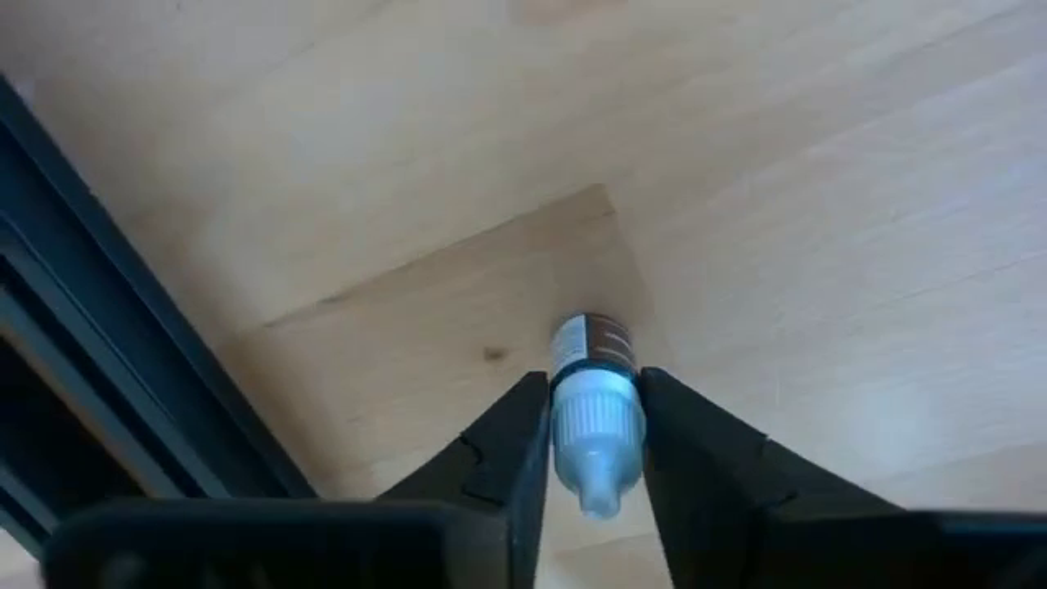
need width of the small food coloring bottle located at (591, 368)

0.016 m

What would you say the width of the cap located at (593, 429) is?

0.014 m

How long is the cap located at (593, 429) in reality?

0.025 m

Compute the norm of the vector from the small food coloring bottle located at (591, 368) to the cap located at (593, 429).

0.014 m

What depth does the camera see the black frame rail located at (98, 360) at?

0.117 m

